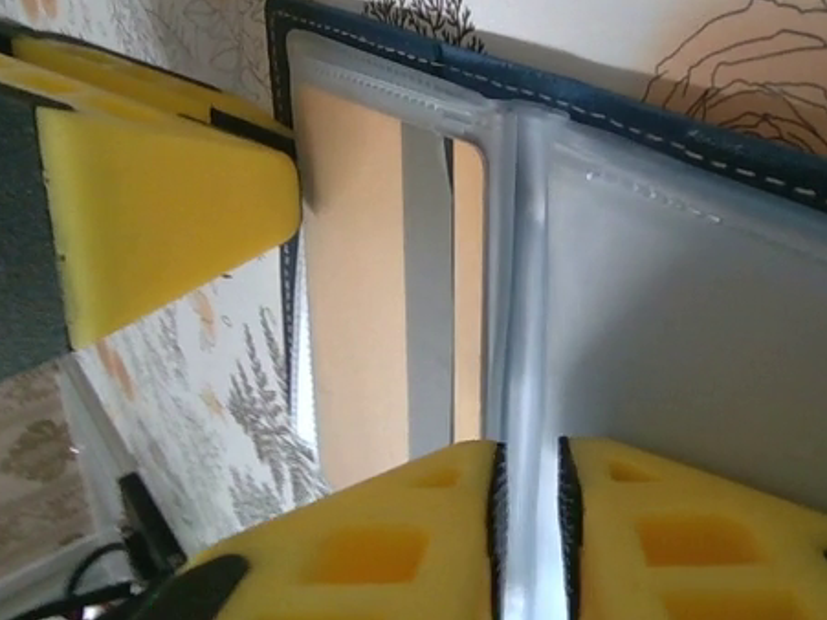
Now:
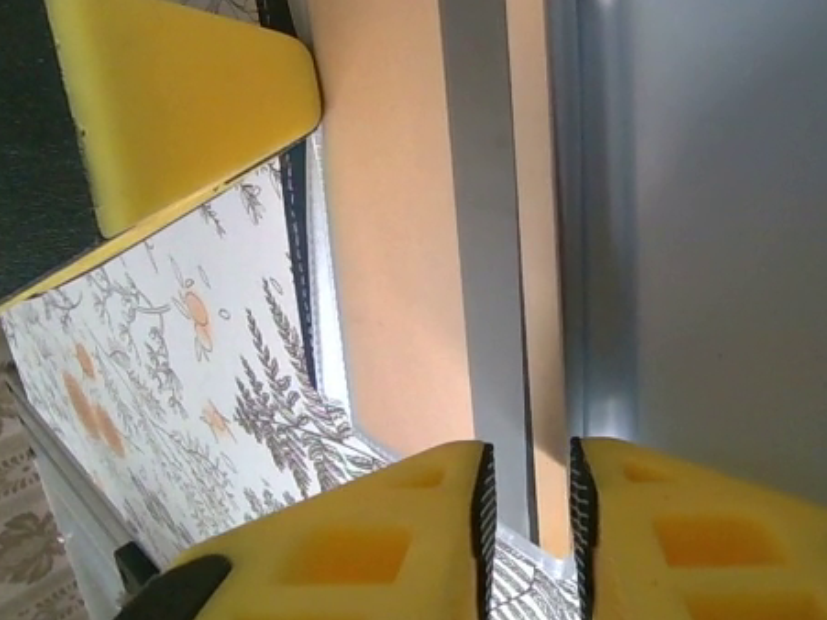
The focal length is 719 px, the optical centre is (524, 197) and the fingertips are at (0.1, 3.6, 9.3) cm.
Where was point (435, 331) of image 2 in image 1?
[385, 405]
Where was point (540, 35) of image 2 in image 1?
[478, 238]
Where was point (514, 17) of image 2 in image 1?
[459, 214]
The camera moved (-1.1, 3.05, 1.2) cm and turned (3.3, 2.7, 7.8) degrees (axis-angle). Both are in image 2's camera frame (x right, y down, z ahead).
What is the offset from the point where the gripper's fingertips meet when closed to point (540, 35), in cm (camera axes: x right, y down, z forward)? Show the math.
In image 1: (478, 238)
Lens distortion: small
Corrected for the turn = (478, 238) rotated by (-3.3, -2.7, -7.8) degrees = (453, 288)
Shift in y = 288 − 35 = 253 px
Pixels from centre = 288 − 197 = 91 px
Depth = (focal length × move down − pixels from centre × move ahead) ÷ shift = (719 × 3.05 − 91 × 1.2) ÷ 253 = (2192.95 − 109.2) ÷ 253 = 2083.75 ÷ 253 = 8.2 cm
Right of the camera = (x − centre x) × depth ÷ focal length = (540 − 524) × 8.2 ÷ 719 = 0.2 cm
Down from the camera = (y − centre y) × depth ÷ focal length = (35 − 197) × 8.2 ÷ 719 = -1.8 cm
Offset = (right, down, depth) − fingertips = (0.2, -1.8, 8.2) − (0.1, 3.6, 9.3) = (0.1, -5.4, -1.1) cm
If I closed now, would that point be between the fingertips? no
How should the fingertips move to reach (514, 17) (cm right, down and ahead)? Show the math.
In image 1: (459, 214)
Lens distortion: small
Corrected for the turn = (459, 214) rotated by (-3.3, -2.7, -7.8) degrees = (430, 267)
Shift in y = 267 − 17 = 250 px
Pixels from centre = 267 − 197 = 70 px
Depth = (focal length × move down − pixels from centre × move ahead) ÷ shift = (719 × 3.05 − 70 × 1.2) ÷ 250 = (2192.95 − 84) ÷ 250 = 2108.95 ÷ 250 = 8.4 cm
Right of the camera = (x − centre x) × depth ÷ focal length = (514 − 524) × 8.4 ÷ 719 = -0.1 cm
Down from the camera = (y − centre y) × depth ÷ focal length = (17 − 197) × 8.4 ÷ 719 = -2.1 cm
Offset = (right, down, depth) − fingertips = (-0.1, -2.1, 8.4) − (0.1, 3.6, 9.3) = (-0.2, -5.7, -0.9) cm
If I closed now, would that point be between the fingertips? no
